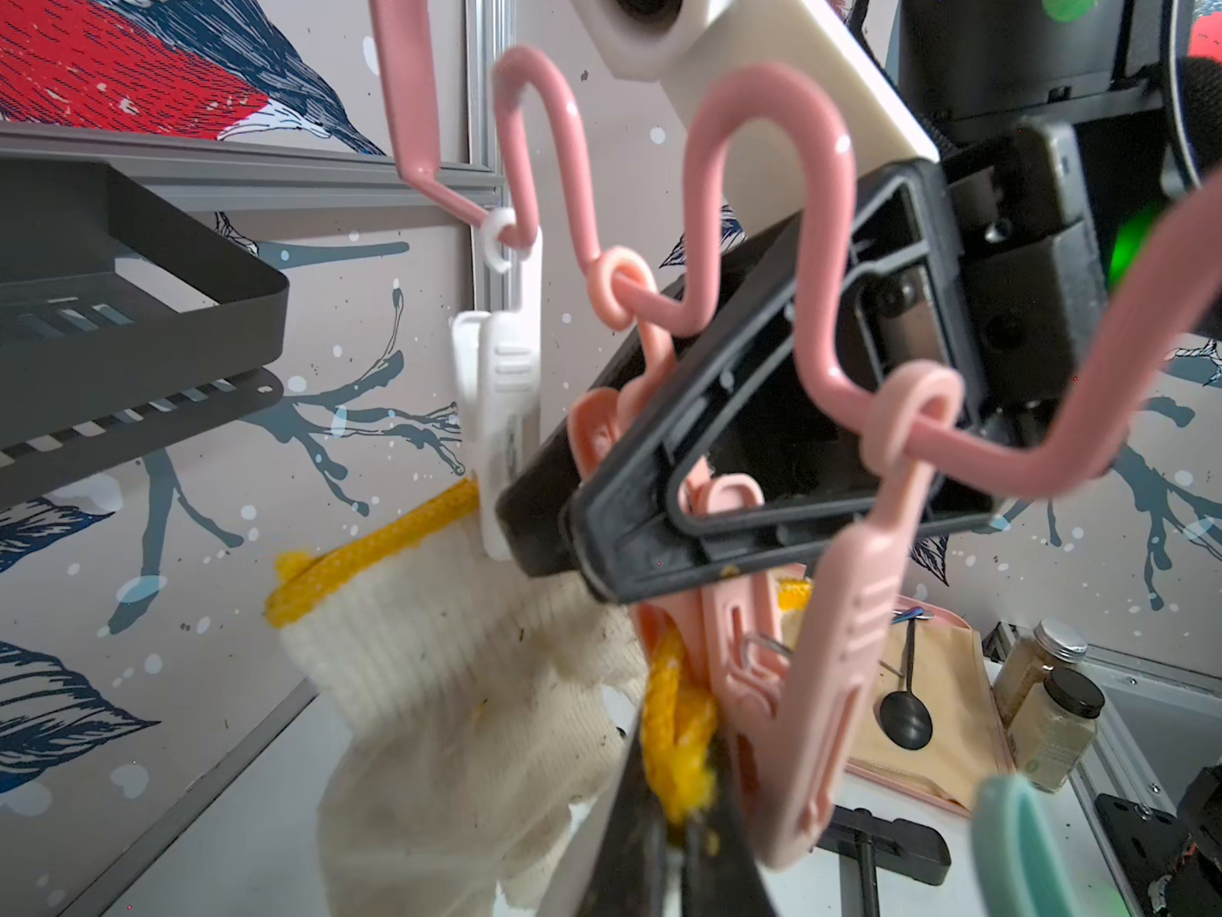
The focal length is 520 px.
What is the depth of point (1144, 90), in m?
0.138
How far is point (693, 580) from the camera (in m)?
0.079
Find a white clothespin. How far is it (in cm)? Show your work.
Location: (494, 340)
Edges: (460, 395), (540, 395)
Size in the image = 540 - 460 = 80 px
Actual size: about 1.6 cm
Depth = focal length * actual size / size in the image = 520 * 1.6 / 80 = 10.4 cm
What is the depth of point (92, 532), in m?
0.350
